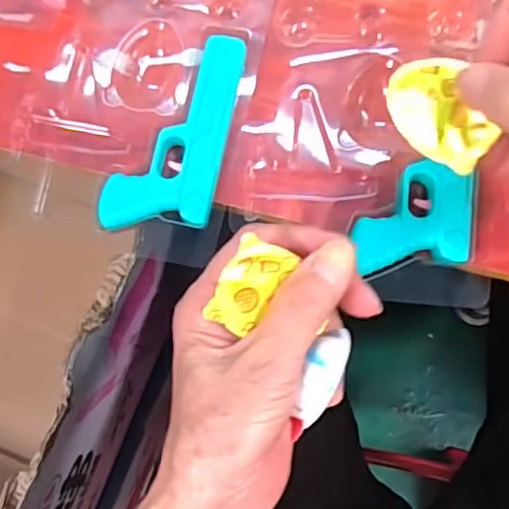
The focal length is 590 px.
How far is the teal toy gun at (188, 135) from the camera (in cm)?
33.0
